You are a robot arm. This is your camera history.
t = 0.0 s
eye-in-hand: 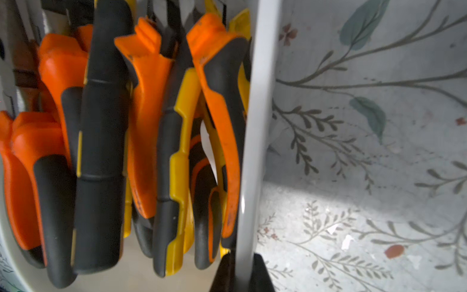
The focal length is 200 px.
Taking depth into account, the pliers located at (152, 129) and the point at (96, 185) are 1.1 in apart.
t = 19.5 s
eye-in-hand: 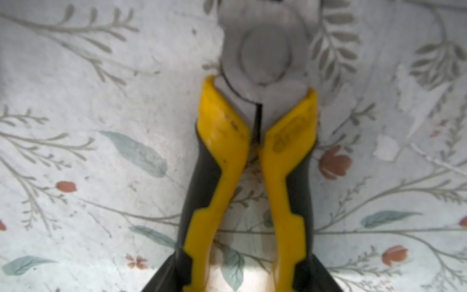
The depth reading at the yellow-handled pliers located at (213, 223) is 2.6 in.
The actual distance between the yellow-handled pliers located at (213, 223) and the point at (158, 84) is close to 1.8 in.
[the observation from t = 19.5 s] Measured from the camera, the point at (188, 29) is 2.4 in away.
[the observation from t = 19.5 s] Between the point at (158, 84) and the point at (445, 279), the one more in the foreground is the point at (158, 84).
